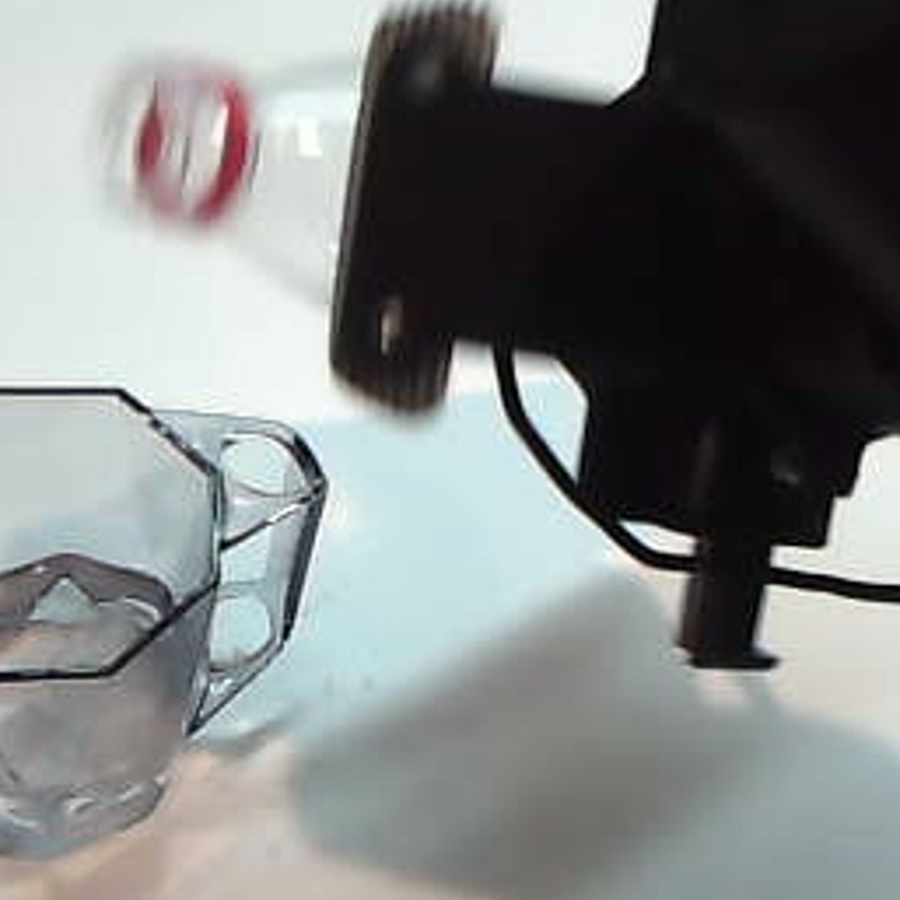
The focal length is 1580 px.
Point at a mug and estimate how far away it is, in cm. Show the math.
Position in the image: (75, 569)
Edges: (15, 849), (113, 391)
Apparent size = sqrt((113 - 15)^2 + (849 - 391)^2) = 468 px
Physical size: about 12.2 cm
Distance from the camera = focal length * physical size / apparent size = 1580 * 12.2 / 468 = 41.2 cm
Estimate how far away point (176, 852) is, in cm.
41.5
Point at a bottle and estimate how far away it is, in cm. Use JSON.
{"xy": [229, 152], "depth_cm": 30.7}
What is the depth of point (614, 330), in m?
0.298
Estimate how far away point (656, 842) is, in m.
0.440
